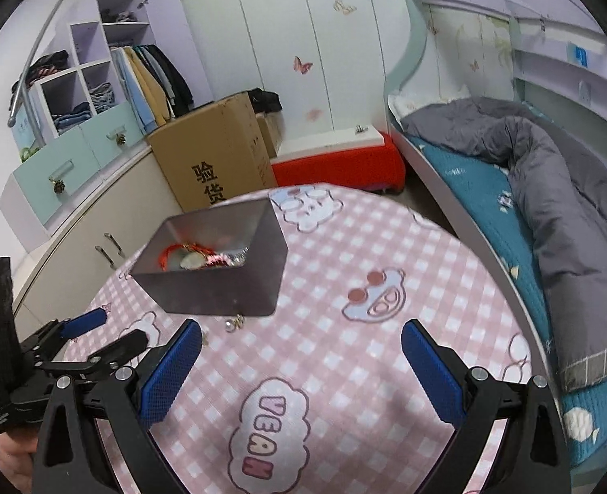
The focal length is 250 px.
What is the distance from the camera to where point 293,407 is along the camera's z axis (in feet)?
0.498

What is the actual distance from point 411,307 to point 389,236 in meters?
0.089

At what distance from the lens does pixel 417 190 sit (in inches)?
58.63

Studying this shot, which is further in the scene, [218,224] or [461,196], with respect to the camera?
[461,196]

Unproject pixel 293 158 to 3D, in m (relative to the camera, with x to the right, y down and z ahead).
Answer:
(-0.057, -0.509, 1.379)

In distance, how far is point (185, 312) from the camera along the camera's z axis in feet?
0.770

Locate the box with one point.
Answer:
[217,267]

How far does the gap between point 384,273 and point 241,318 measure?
0.139m

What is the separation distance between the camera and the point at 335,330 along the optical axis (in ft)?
0.633

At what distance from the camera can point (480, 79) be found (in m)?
1.119

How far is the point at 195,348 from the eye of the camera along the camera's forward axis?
99 mm

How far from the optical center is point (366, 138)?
1.307 meters

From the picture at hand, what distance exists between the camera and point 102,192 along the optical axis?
68.1 centimetres

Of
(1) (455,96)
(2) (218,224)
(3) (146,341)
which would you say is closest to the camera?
(3) (146,341)

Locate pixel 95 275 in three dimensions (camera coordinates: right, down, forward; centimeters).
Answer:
(-69.9, 9.3, 61.9)

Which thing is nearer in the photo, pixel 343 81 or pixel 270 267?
pixel 270 267

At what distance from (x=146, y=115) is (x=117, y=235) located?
0.645 metres

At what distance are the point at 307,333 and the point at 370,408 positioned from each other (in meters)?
0.080
